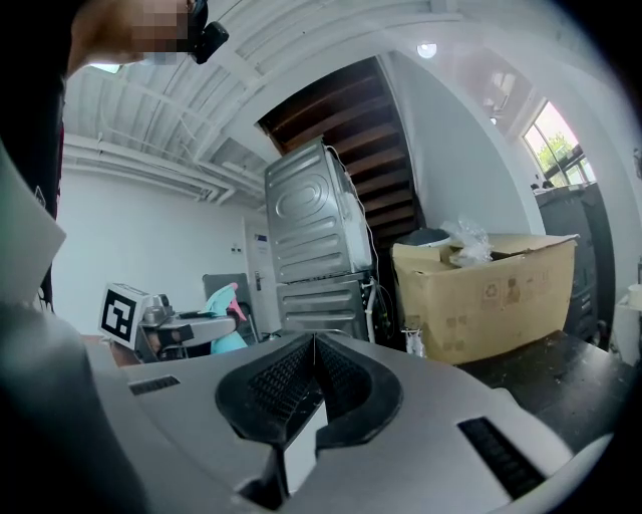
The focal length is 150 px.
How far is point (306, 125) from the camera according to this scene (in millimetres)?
1261

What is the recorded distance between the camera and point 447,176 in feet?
2.869

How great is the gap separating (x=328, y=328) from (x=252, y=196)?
2.525 metres

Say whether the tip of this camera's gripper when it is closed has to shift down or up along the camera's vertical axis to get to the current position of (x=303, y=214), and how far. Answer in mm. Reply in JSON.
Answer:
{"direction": "up", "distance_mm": 279}

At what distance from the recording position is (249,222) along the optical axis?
8.013ft

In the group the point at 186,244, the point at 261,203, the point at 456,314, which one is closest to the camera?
the point at 456,314

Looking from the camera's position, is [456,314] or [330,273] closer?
[456,314]

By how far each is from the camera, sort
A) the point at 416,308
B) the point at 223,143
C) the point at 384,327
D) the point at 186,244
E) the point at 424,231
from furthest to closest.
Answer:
the point at 186,244, the point at 223,143, the point at 424,231, the point at 384,327, the point at 416,308

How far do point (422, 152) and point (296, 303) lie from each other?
1.717 m

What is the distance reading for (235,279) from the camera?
1.850 meters

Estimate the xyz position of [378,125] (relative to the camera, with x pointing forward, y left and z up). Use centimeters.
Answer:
(119.3, -57.6, 130.5)

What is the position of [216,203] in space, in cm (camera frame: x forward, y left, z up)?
(192.2, 155.7, 78.2)

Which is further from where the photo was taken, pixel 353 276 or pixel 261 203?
pixel 261 203

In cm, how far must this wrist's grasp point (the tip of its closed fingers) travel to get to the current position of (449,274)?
35.3

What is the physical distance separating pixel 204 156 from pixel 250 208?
128.8 centimetres

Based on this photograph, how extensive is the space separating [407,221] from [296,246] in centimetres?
183.6

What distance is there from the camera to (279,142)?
1352mm

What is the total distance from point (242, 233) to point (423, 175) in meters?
2.638

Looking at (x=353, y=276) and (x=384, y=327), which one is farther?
(x=384, y=327)

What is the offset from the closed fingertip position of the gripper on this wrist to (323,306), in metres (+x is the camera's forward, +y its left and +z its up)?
(0.626, -0.018, -0.199)

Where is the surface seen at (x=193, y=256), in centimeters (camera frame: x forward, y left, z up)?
(158.5, 162.0, -0.6)

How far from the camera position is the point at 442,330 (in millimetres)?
299

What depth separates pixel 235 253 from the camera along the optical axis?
6.989 ft

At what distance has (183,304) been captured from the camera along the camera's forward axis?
1.368 metres

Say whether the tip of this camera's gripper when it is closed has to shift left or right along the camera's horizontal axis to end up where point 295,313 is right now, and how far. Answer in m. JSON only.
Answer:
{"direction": "left", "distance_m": 0.136}

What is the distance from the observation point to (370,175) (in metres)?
1.586

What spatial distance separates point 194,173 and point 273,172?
1302mm
